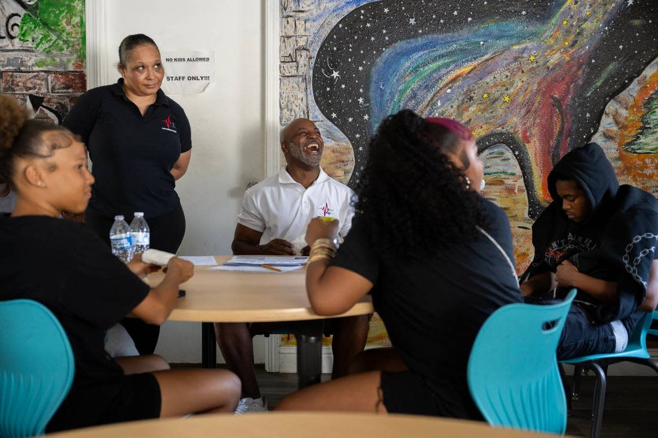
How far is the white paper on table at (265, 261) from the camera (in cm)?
258.4
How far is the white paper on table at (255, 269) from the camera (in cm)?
239.6
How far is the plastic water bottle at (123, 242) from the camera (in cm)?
262.3
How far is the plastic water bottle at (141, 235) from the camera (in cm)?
279.9
